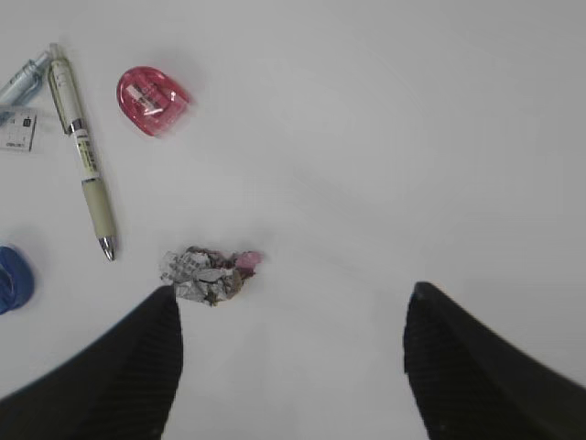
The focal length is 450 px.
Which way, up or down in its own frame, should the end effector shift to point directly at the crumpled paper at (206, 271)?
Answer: down
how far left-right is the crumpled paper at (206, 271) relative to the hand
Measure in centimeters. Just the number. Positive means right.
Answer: -5.1
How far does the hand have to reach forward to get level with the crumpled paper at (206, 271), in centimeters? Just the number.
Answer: 14.5
